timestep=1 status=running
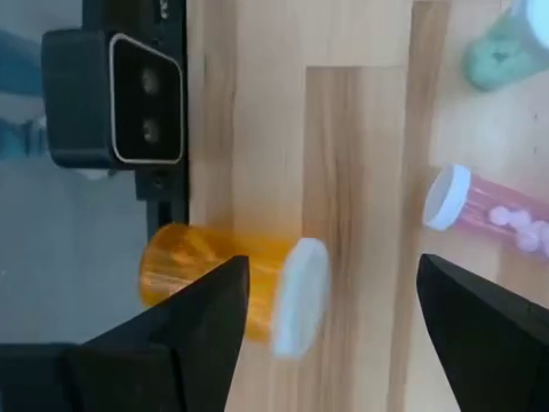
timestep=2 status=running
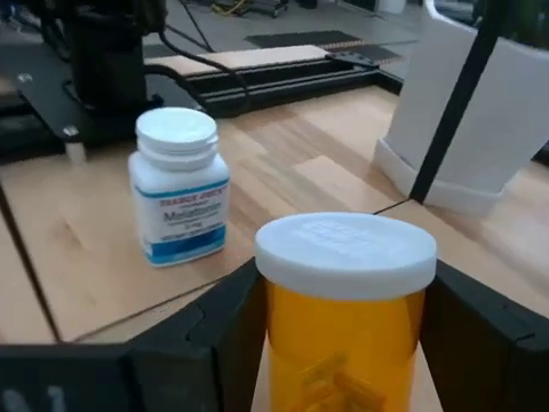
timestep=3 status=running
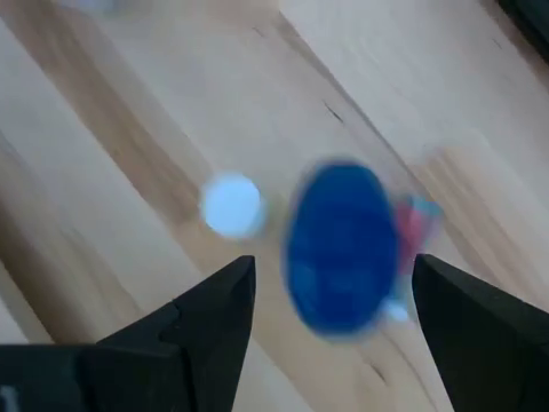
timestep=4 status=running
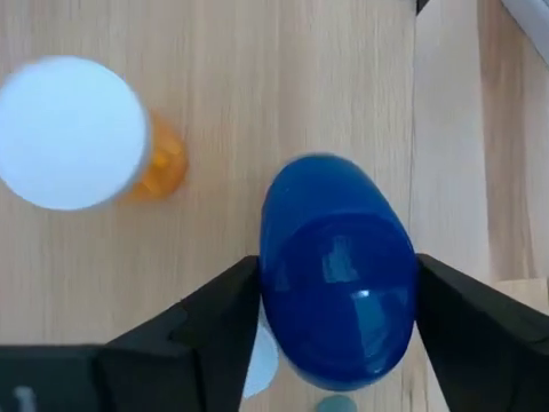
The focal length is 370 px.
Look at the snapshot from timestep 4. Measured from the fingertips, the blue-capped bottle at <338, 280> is 2 centimetres away.
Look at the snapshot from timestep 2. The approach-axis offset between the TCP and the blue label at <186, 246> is 10 centimetres.
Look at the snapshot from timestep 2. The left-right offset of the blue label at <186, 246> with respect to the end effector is 8 centimetres left.
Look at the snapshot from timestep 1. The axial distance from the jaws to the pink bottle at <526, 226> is 4 centimetres.
